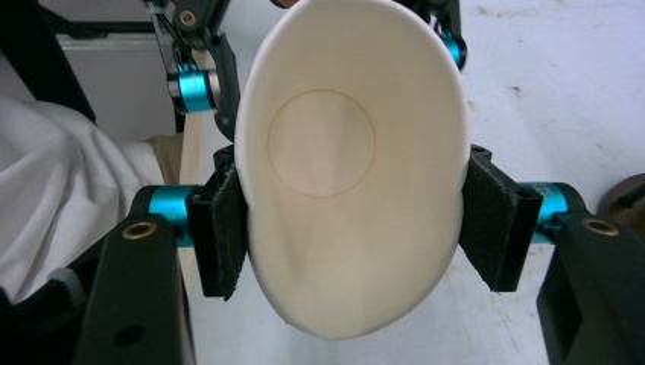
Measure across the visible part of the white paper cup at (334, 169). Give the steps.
Real size: about 6.3 cm
Endpoints: (239, 169), (464, 169)
Size in the image = 464 - 239 = 225 px
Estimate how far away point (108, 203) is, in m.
0.25
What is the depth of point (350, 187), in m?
0.14
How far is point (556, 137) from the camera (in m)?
0.25
